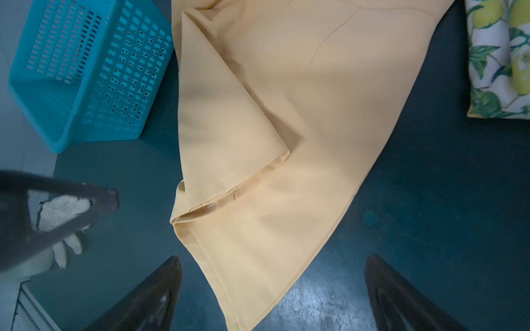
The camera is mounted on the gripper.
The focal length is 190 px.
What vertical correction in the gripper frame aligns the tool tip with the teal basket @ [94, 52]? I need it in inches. It's 3.8 in up in the gripper's frame.
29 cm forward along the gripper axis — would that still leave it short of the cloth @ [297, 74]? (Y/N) N
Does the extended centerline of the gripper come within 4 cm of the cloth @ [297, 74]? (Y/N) N
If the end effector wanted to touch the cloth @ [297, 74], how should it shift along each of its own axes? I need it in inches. Go 1.3 in right, 2.9 in up and 7.2 in forward.
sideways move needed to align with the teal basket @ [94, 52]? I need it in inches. Best guess: 8.6 in left.
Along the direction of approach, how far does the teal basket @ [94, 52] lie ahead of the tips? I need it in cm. 20.4 cm.
